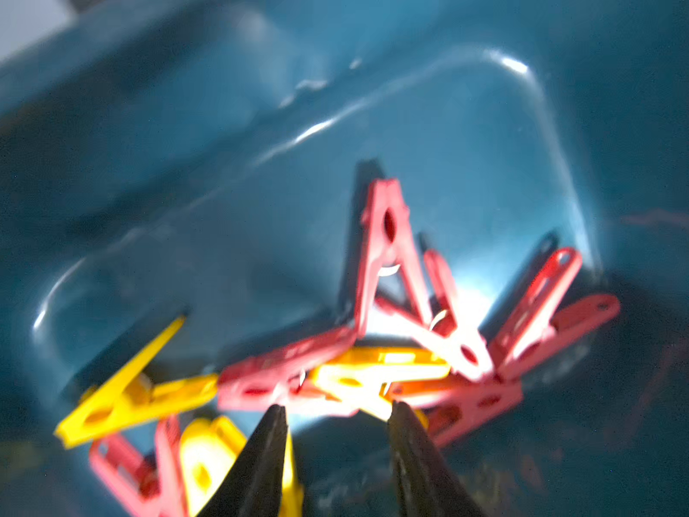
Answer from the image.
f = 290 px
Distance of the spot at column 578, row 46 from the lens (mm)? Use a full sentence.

The spot at column 578, row 46 has a depth from the camera of 93 mm.

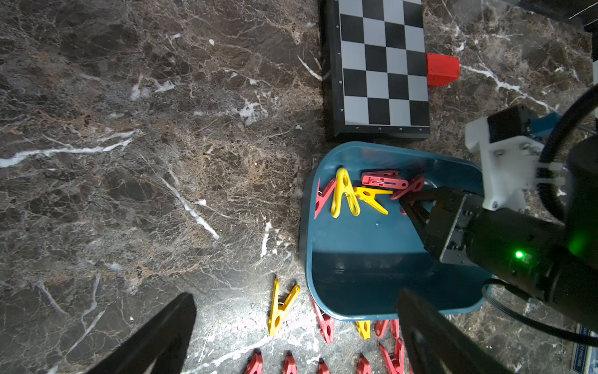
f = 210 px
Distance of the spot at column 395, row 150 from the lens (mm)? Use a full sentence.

The spot at column 395, row 150 has a depth from the camera of 222 mm.

